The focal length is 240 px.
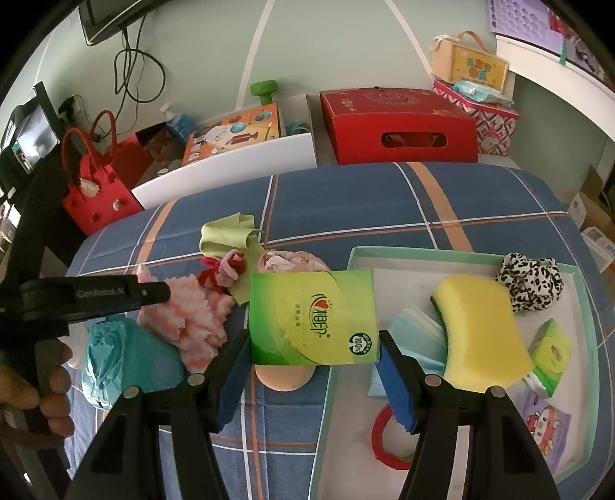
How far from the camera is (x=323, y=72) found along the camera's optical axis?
46.8cm

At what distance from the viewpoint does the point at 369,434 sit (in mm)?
146

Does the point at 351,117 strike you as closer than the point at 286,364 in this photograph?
No

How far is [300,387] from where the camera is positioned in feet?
0.583

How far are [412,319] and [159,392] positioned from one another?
6.67 inches

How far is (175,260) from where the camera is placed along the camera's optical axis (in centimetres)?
28.2

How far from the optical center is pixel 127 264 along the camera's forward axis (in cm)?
30.0

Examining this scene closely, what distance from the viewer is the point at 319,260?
226mm

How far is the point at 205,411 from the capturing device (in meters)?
0.063

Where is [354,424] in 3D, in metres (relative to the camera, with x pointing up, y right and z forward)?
(-0.118, 0.033, 0.153)

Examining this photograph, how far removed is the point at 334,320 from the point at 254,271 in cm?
14.9

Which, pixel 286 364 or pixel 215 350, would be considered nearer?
pixel 286 364

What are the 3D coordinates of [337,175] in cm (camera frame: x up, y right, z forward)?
(14.3, 3.8, 33.0)

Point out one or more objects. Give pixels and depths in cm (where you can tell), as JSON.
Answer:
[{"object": "pale blue folded cloth", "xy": [417, 331], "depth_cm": 16.4}, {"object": "plaid blue bedcover", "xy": [481, 200], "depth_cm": 25.8}, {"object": "yellow sponge", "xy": [482, 335], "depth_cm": 13.1}, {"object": "printed purple card", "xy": [546, 421]}, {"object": "red ring", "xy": [383, 439]}, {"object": "black-and-white spotted scrunchie", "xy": [531, 283]}]

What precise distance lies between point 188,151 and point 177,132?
0.165 metres

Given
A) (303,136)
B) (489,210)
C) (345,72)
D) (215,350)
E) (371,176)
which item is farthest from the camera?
(345,72)

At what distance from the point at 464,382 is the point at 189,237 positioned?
35.1cm

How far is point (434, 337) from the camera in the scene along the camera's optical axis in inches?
6.36
